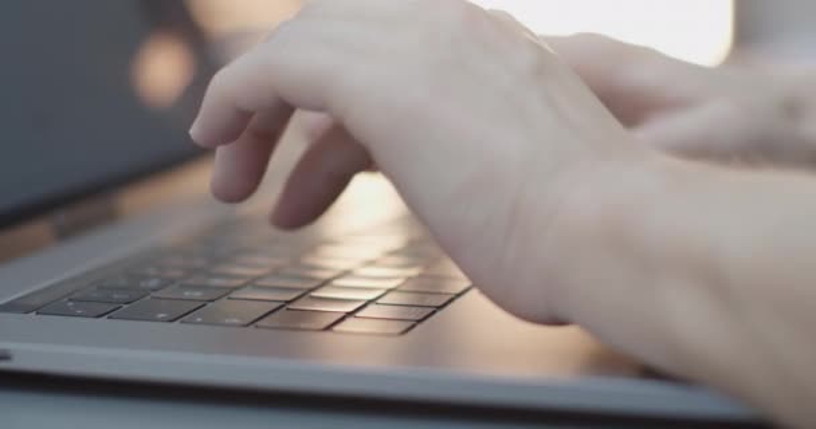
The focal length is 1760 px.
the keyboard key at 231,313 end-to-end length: 2.2 cm
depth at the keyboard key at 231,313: 38.0 cm
